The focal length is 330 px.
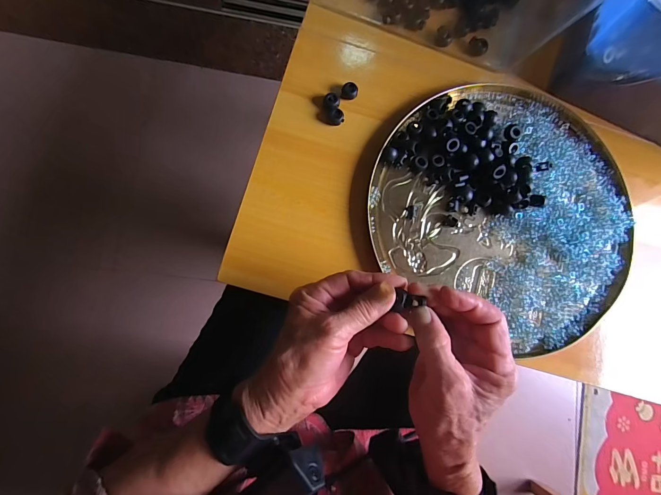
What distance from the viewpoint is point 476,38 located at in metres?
0.39

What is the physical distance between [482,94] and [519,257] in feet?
0.63

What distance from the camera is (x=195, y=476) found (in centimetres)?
25.2

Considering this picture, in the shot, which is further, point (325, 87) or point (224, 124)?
point (224, 124)

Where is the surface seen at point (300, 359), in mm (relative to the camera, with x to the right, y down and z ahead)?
(-21, 80, 239)

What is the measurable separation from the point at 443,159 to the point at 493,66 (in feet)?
0.46

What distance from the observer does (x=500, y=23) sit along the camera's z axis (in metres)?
0.39

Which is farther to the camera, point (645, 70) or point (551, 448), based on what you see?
point (551, 448)

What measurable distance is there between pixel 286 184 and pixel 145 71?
28.98 inches

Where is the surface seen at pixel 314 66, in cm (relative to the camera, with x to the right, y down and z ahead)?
(-1.8, -20.3, 37.3)

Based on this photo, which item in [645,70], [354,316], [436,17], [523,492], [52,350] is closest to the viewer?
[354,316]

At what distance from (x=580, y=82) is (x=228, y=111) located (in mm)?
831

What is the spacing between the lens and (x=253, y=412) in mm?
244

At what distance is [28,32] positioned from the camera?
89.7 centimetres

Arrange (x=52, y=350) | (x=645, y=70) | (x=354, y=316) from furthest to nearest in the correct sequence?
(x=52, y=350) → (x=645, y=70) → (x=354, y=316)

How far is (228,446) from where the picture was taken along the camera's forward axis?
241mm

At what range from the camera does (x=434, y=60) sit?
15.29 inches

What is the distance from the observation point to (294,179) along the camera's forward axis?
35.6 cm

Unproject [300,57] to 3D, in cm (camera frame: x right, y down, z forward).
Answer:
(-3.3, -21.2, 37.2)

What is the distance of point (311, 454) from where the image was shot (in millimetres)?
252

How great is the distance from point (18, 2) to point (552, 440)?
5.869ft

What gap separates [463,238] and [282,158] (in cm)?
21.4
